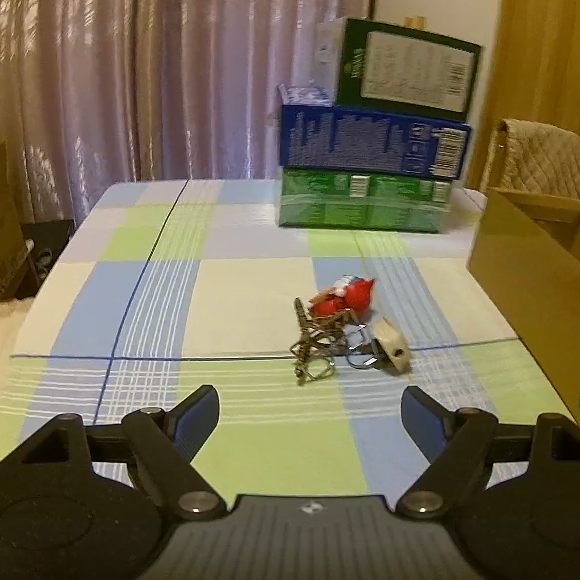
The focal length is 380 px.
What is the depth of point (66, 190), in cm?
139.1
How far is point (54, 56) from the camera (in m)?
1.009
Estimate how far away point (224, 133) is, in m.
1.385
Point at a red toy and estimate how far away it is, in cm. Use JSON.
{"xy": [350, 291], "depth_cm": 39.3}
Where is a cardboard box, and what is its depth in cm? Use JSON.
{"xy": [367, 64], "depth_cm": 42.9}
